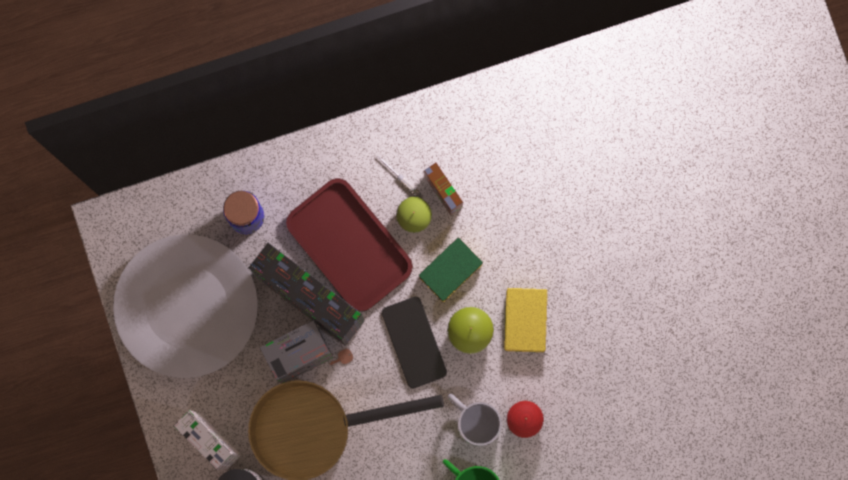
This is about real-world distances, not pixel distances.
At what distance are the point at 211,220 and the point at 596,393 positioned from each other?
29.15 inches

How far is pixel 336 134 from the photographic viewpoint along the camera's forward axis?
12.809ft

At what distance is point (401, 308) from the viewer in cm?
386.2

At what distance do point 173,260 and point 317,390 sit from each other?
340 mm

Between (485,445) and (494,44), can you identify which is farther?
(494,44)

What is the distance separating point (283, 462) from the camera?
3.84m

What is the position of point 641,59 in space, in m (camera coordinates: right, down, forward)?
(0.386, -0.320, 3.919)

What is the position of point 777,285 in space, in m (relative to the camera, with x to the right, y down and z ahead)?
(0.620, 0.080, 3.876)

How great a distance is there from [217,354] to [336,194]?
0.35m

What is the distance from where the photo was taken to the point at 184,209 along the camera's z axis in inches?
153.12

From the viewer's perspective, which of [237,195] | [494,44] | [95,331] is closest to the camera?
[237,195]

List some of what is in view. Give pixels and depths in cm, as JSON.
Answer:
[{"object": "phone", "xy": [414, 342], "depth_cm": 385.6}, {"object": "box", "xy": [306, 294], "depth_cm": 369.7}]

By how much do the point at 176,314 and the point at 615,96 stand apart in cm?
86.4

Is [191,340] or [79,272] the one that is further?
[79,272]

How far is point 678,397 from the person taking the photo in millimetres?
3854

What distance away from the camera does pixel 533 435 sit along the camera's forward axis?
3.81 m

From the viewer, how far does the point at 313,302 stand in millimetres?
3696

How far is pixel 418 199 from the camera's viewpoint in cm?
384.5
